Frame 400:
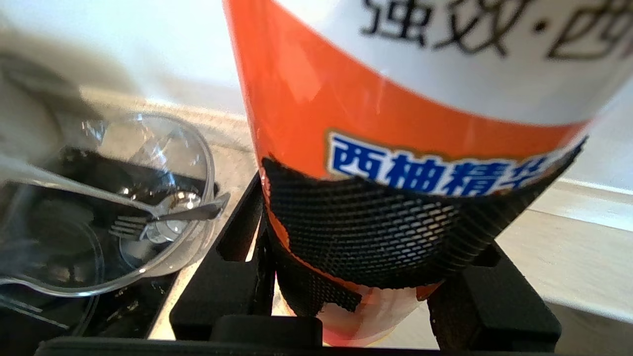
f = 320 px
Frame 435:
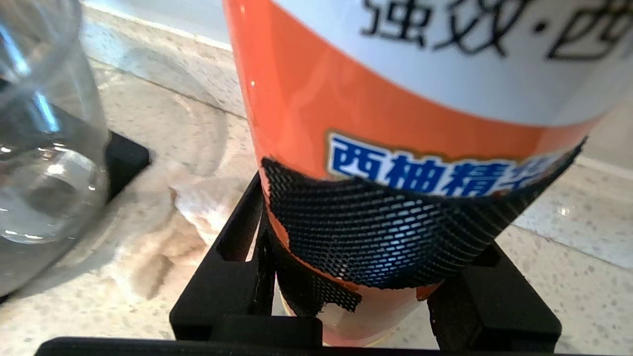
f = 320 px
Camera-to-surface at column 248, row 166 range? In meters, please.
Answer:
0.197 meters
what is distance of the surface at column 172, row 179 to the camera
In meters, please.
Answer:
0.191 meters
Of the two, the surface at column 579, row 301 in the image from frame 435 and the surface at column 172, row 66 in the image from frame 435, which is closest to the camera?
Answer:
the surface at column 579, row 301 in the image from frame 435
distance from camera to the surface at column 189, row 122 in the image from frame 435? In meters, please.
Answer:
0.233 meters
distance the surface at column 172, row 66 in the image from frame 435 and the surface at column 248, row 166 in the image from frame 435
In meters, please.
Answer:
0.105 meters
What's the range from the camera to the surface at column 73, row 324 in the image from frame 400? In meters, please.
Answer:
0.300 meters
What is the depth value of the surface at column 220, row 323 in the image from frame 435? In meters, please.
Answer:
0.068 meters
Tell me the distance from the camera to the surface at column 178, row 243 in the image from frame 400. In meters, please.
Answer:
0.303 meters
